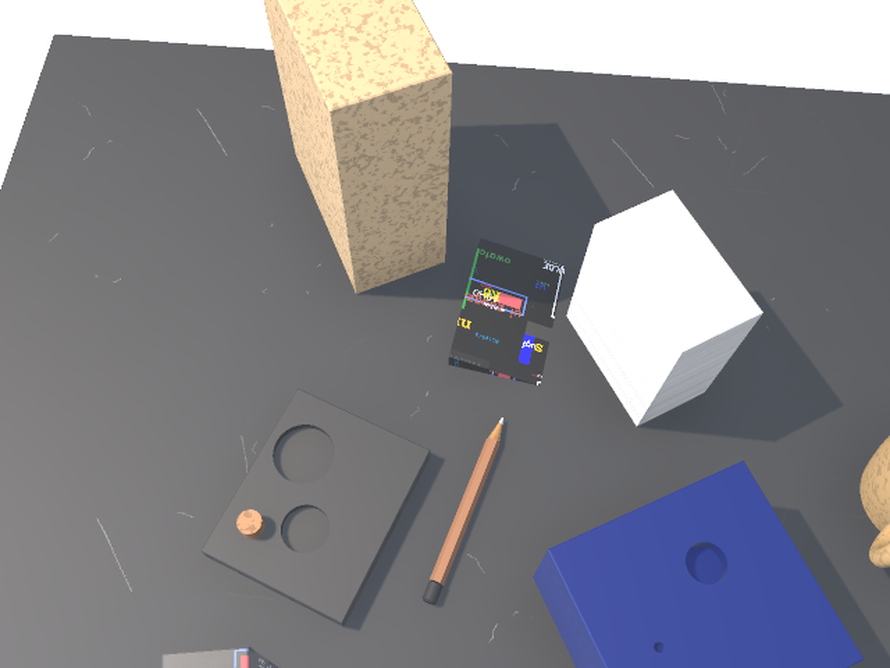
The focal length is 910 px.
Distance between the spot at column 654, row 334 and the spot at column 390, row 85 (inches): 7 in
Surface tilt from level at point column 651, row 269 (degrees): 0 deg
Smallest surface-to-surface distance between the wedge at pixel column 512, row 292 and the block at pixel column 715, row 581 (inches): 4 in
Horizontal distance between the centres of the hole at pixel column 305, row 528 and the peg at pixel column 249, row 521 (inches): 1 in
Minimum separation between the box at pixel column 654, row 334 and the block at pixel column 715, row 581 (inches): 2 in
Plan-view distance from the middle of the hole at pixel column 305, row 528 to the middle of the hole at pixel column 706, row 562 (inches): 8 in
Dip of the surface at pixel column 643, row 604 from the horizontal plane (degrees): 0 deg
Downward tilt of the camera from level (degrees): 64 deg
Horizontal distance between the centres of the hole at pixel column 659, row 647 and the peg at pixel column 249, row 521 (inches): 8 in
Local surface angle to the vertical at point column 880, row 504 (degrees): 7 deg
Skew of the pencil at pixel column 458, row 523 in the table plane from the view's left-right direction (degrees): 68 deg
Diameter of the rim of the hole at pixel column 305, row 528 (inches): 1 in
